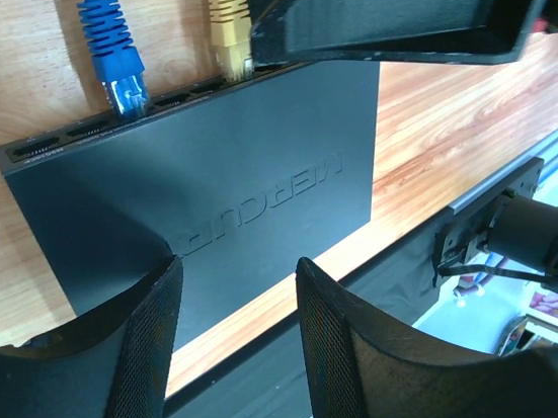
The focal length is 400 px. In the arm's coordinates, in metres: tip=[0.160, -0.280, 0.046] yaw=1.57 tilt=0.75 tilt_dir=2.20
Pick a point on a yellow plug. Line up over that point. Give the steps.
Yellow plug: at (232, 35)
Spot straight below the gripper: (214, 251)
Error right in the picture ≈ 0.013 m
Error up in the picture ≈ 0.080 m
Picture right, in the arm's axes = (cos(yaw), sin(yaw)) = (cos(1.57), sin(1.57)) = (0.001, 1.000)
Picture up, in the arm's axes = (-sin(yaw), cos(yaw)) = (-1.000, 0.001)
Move = error right * picture right + error up * picture up = 0.013 * (0.001, 1.000) + 0.080 * (-1.000, 0.001) = (-0.080, 0.013) m
Target = tip + move = (0.160, -0.280) + (-0.080, 0.013) = (0.080, -0.267) m
Distance to move = sqrt((-0.080)^2 + 0.013^2) = 0.081 m
Already lined up (within 0.02 m)? 0.081 >= 0.02, so no
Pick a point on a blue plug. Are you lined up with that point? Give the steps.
Blue plug: at (118, 70)
Spot straight below the gripper: (214, 251)
Error right in the picture ≈ -0.028 m
Error up in the picture ≈ 0.071 m
Picture right, in the arm's axes = (cos(yaw), sin(yaw)) = (cos(1.57), sin(1.57)) = (0.001, 1.000)
Picture up, in the arm's axes = (-sin(yaw), cos(yaw)) = (-1.000, 0.001)
Move = error right * picture right + error up * picture up = -0.028 * (0.001, 1.000) + 0.071 * (-1.000, 0.001) = (-0.071, -0.028) m
Target = tip + move = (0.160, -0.280) + (-0.071, -0.028) = (0.089, -0.308) m
Distance to move = sqrt((-0.071)^2 + (-0.028)^2) = 0.076 m
Lined up (within 0.02 m)? 0.076 >= 0.02, so no
